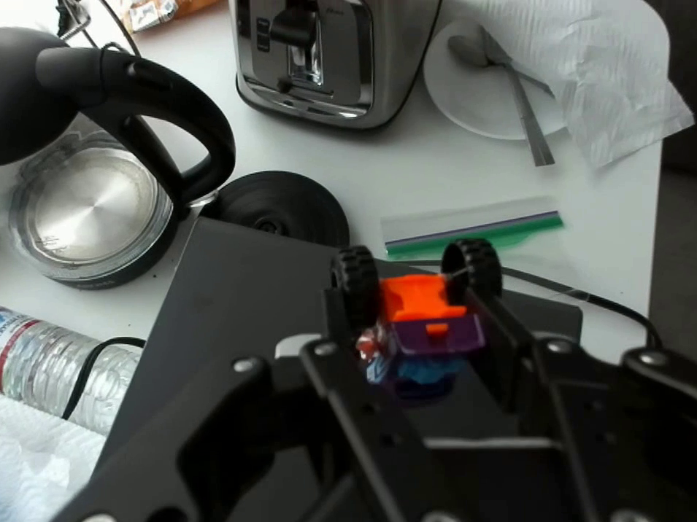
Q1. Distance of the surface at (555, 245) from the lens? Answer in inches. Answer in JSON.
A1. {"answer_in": 20.0}

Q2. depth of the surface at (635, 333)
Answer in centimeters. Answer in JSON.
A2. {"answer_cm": 48.1}

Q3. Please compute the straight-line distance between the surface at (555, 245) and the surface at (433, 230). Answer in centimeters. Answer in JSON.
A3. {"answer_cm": 11.1}

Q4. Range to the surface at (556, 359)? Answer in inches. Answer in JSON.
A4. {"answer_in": 4.9}

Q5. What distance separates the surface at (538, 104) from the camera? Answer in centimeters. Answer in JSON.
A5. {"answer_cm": 56.4}

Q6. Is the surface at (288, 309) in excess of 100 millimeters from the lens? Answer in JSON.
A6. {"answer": true}

